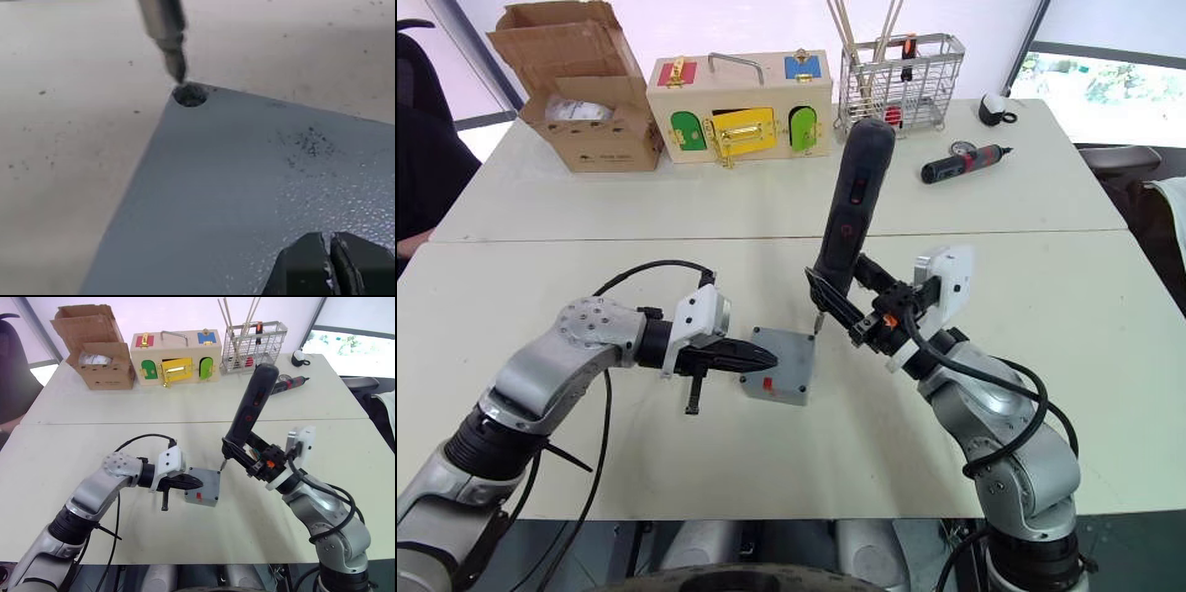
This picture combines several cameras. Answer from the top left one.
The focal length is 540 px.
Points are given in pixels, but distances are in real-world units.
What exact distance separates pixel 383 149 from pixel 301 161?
1.9cm

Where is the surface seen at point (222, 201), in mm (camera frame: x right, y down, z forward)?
(5, 11, 110)

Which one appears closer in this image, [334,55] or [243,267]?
[243,267]

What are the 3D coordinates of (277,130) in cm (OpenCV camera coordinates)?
(1.8, -0.4, 12.0)

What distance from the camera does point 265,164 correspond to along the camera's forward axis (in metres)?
0.115

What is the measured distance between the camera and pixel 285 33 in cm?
22.2

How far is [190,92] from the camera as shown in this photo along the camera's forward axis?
129 millimetres

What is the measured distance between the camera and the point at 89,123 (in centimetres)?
19.3

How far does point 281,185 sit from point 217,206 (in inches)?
0.55

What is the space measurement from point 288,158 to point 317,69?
0.337 ft

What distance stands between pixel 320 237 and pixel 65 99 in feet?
0.415

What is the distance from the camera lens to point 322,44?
219 millimetres

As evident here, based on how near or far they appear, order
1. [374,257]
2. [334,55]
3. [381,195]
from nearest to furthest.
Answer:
[374,257] < [381,195] < [334,55]

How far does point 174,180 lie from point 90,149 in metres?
0.078

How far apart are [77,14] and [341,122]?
0.143 metres

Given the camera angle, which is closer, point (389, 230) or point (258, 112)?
point (389, 230)

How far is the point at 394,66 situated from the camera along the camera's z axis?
0.693ft

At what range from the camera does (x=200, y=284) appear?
0.098 meters

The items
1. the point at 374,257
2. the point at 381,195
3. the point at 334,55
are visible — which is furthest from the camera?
the point at 334,55

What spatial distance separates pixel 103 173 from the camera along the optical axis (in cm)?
18.0

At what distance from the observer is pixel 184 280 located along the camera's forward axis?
9.9cm

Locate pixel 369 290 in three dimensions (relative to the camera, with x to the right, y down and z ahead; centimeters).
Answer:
(2.4, 2.0, 7.2)

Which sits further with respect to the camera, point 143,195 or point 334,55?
point 334,55
